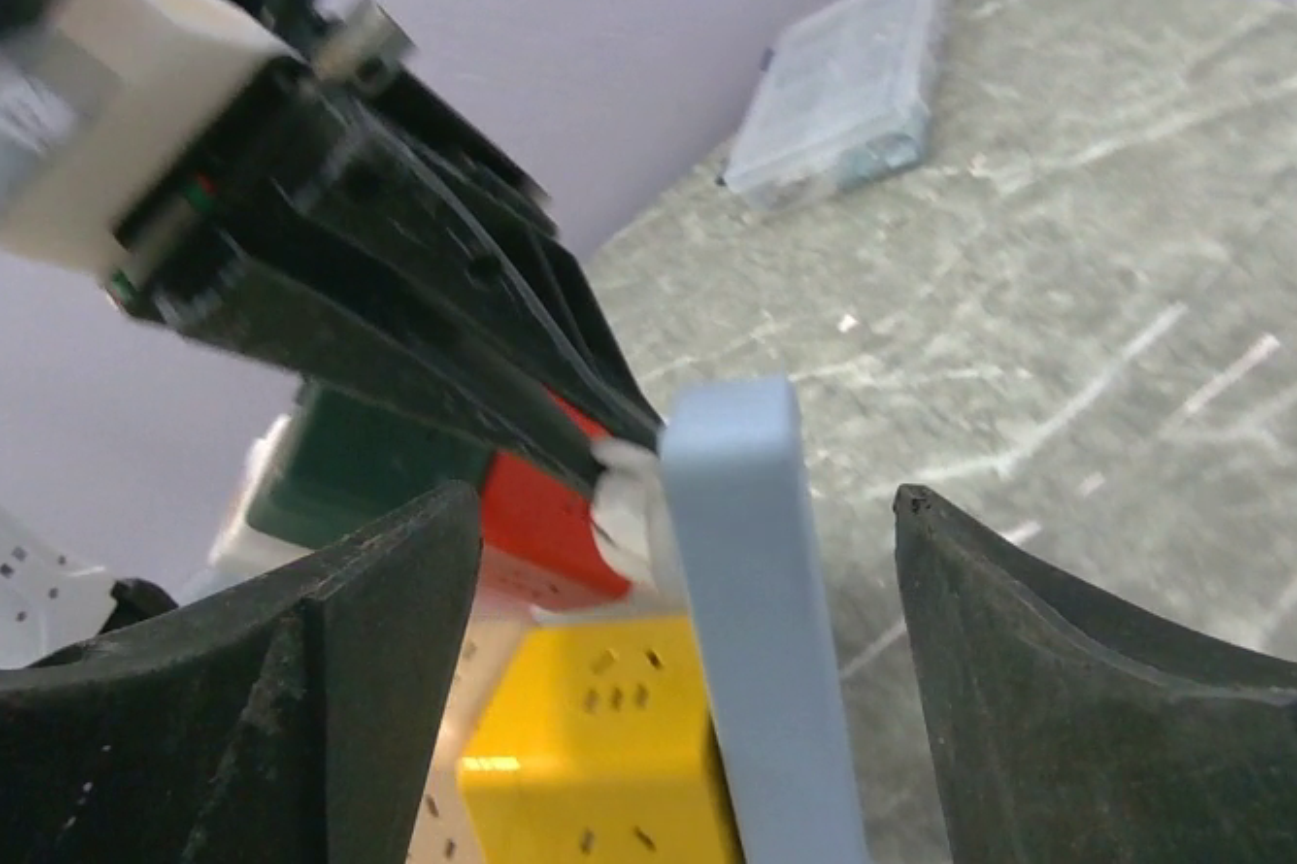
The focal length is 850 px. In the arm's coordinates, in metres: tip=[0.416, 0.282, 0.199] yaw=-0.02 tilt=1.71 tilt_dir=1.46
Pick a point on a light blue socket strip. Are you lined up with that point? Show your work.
Light blue socket strip: at (734, 461)
Where the gripper would land, going straight down: (798, 610)
Gap right in the picture: about 0.005 m (as if seen from straight overhead; perspective puts the point's pixel left of the landing spot)
Gap up in the picture: about 0.014 m
Picture right, in the arm's axes = (cos(yaw), sin(yaw)) = (cos(-0.02), sin(-0.02)) = (1.000, -0.020)
Picture up, in the arm's axes = (-sin(yaw), cos(yaw)) = (0.020, 1.000)
Move = gap right * picture right + gap up * picture up = 0.005 * (1.000, -0.020) + 0.014 * (0.020, 1.000) = (0.005, 0.014) m
New position = tip + move = (0.416, 0.282) + (0.005, 0.014) = (0.421, 0.296) m
Distance to move = sqrt(0.005^2 + 0.014^2) = 0.015 m
Lined up (within 0.02 m)? 0.015 < 0.02, so yes
